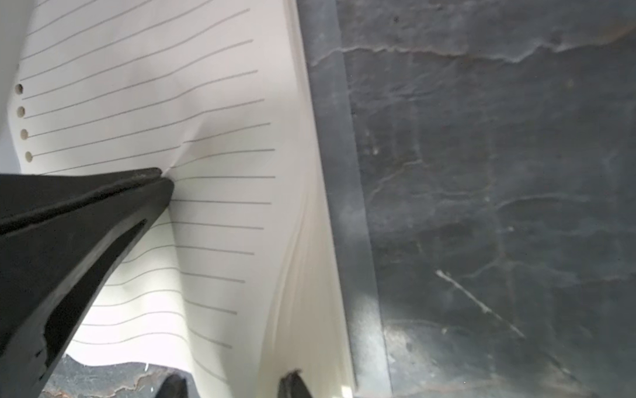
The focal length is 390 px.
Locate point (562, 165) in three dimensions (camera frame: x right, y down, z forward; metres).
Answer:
(0.055, -0.008, 0.106)

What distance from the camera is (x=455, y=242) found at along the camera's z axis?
0.116 meters

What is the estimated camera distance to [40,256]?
0.080 meters

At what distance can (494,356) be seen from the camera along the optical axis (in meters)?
0.119

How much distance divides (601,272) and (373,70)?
6.9cm

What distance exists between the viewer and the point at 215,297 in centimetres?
13.4

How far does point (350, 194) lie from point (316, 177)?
1.1cm

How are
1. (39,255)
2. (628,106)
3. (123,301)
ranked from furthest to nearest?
(123,301) > (628,106) > (39,255)

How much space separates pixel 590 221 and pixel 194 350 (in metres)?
0.121

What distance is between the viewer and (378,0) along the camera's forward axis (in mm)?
108

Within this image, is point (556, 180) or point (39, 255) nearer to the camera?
point (39, 255)

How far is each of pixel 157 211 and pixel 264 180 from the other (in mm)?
41

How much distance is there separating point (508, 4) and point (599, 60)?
2.2cm

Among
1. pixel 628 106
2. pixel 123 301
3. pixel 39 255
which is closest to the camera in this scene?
pixel 39 255

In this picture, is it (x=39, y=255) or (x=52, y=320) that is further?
(x=52, y=320)

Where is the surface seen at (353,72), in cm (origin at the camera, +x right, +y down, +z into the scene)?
(0.9, -3.4, 11.4)

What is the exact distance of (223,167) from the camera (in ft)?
0.410

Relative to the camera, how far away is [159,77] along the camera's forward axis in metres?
0.126

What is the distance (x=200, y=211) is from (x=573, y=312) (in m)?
0.104

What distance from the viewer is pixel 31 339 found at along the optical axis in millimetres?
74

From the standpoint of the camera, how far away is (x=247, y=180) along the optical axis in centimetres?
12.3

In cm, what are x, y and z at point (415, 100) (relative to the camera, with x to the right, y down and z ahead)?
(2.4, -2.5, 11.1)

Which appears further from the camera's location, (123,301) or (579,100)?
(123,301)
